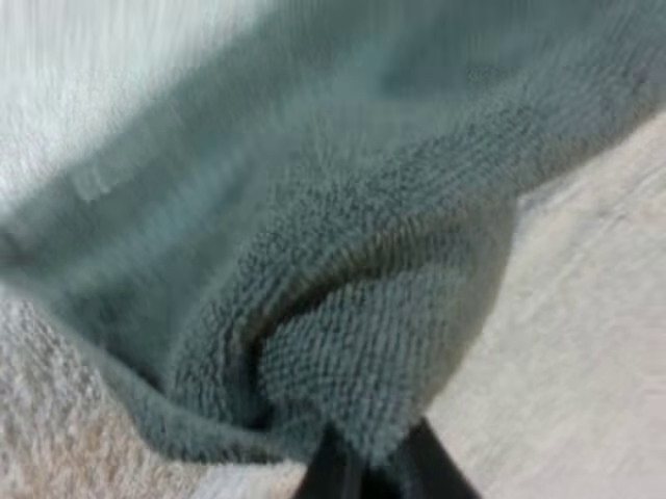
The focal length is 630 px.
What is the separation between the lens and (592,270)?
290 mm

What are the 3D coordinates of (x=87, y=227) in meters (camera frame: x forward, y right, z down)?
(0.202, -0.082, -0.011)

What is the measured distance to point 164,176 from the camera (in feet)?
0.678

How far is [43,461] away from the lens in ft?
0.718

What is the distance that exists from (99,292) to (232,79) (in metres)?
0.086

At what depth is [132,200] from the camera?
20.4 cm

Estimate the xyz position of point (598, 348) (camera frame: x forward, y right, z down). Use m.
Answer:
(0.283, 0.112, 0.039)

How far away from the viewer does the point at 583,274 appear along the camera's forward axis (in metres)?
0.288

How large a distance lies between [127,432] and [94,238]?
73 mm

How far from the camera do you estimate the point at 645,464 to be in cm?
27.8

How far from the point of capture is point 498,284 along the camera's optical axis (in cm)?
26.8

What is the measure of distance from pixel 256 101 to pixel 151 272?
7.0 cm

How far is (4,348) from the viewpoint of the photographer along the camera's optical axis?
0.224 meters

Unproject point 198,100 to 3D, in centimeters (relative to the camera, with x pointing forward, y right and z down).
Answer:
(21.8, -5.1, -5.5)

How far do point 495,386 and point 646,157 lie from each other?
13.8 centimetres

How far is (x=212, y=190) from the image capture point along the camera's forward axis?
8.18 inches

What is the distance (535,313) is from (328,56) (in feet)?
0.457

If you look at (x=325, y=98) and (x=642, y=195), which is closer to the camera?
(x=325, y=98)

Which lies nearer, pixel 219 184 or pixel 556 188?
pixel 219 184

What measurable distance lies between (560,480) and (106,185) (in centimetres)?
21.1

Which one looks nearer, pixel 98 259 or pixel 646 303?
pixel 98 259
